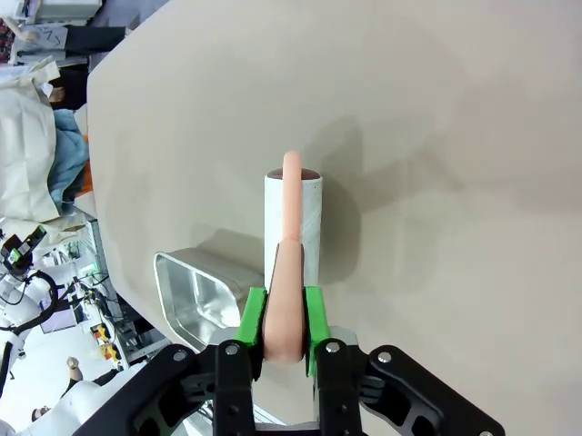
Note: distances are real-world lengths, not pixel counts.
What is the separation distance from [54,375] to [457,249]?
3.196 meters

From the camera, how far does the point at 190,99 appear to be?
0.381 meters

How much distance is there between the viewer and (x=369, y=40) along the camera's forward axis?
21.7cm

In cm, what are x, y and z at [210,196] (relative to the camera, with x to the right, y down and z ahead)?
(-9.9, -3.3, 39.2)

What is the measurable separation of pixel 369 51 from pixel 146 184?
0.428 m

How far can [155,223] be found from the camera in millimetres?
518

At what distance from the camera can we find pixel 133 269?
65.5 centimetres

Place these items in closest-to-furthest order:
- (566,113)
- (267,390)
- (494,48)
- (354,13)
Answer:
(566,113), (494,48), (354,13), (267,390)

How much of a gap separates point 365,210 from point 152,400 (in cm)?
21.0

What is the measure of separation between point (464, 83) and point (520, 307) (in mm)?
157

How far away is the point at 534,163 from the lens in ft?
0.535

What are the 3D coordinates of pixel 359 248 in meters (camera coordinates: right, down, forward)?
(0.055, 0.020, 0.266)

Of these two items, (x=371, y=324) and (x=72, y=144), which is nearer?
(x=371, y=324)

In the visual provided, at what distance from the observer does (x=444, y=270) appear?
0.220 metres

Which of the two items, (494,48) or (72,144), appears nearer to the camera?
(494,48)

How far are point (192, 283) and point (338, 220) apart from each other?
27.3 cm

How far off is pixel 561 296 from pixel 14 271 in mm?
931

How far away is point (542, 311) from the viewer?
17.3 cm

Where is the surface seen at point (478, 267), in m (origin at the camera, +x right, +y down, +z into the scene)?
(0.129, 0.030, 0.202)

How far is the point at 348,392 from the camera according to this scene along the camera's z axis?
83 mm

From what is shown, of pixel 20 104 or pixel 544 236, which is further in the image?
pixel 20 104

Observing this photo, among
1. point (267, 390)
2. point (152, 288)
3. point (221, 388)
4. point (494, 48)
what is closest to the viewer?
point (221, 388)

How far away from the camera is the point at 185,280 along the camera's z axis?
44.8 centimetres
